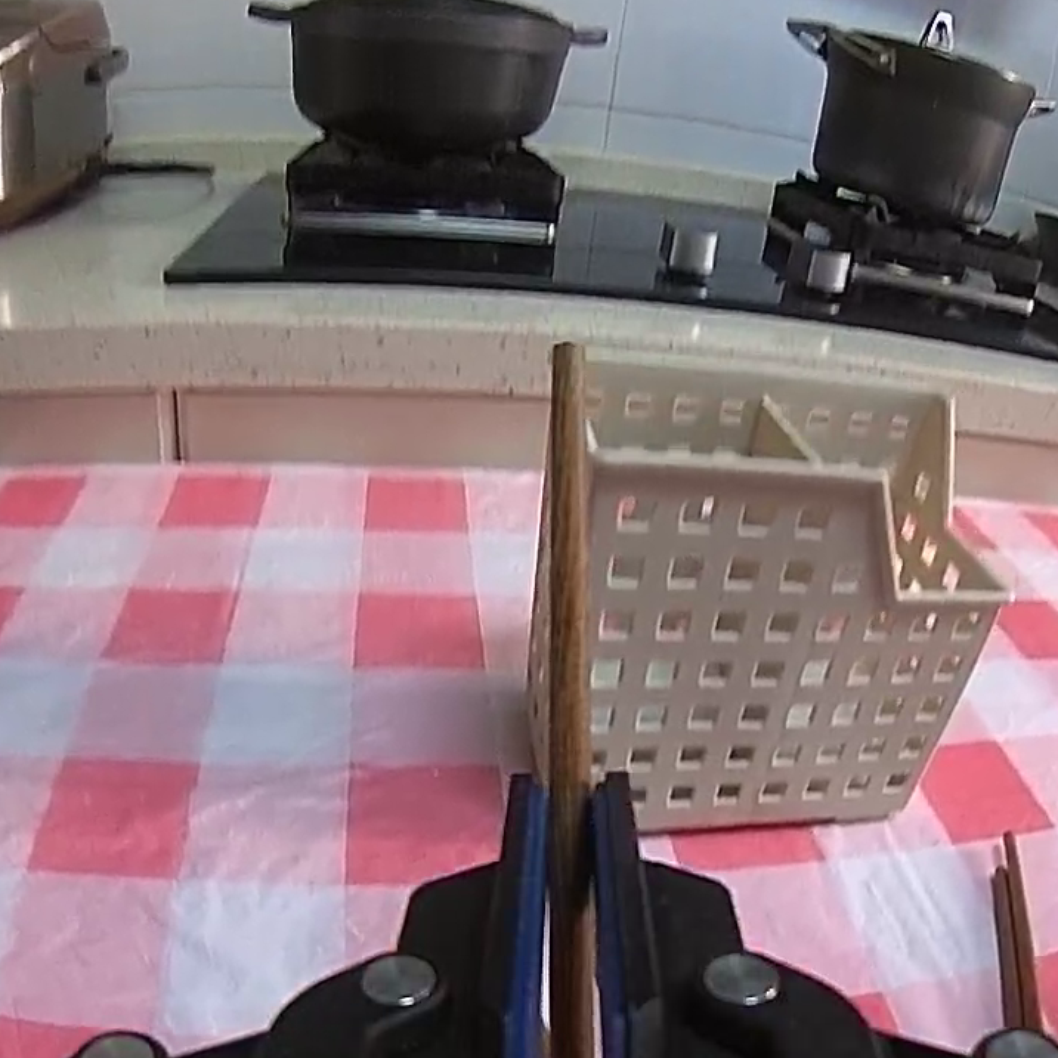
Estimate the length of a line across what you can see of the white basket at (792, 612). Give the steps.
Actual size ≈ 16.0 cm
Opposite edges: (796, 379), (796, 820)
Size in pixels = 820 - 379 = 441 px
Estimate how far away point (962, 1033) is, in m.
0.252
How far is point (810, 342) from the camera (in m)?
0.548
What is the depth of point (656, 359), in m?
0.305
